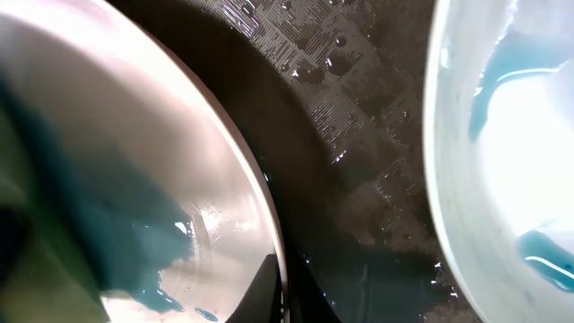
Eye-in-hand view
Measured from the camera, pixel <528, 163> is 2.7 inches away.
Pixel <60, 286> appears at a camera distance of 4.8 inches.
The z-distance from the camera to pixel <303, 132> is 3.2 inches.
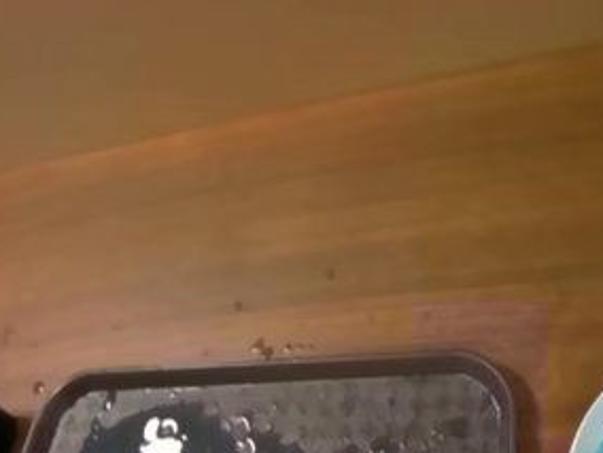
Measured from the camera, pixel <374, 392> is 19.5 inches away.
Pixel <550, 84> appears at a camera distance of 23.2 inches.
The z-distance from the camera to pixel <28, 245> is 30.2 inches.
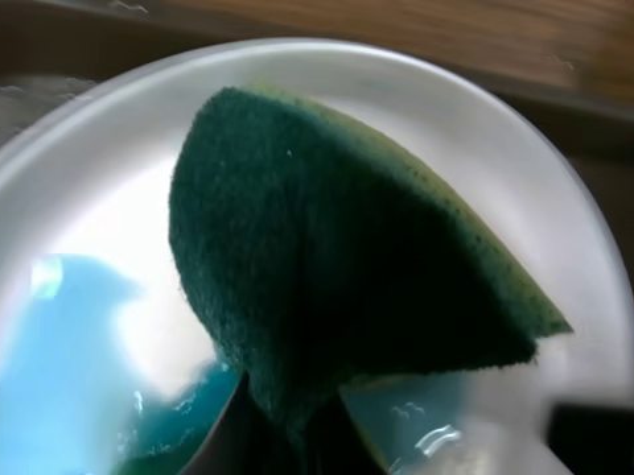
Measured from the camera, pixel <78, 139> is 3.6 inches away.
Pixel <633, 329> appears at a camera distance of 6.2 inches.
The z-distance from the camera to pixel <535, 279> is 5.6 inches.
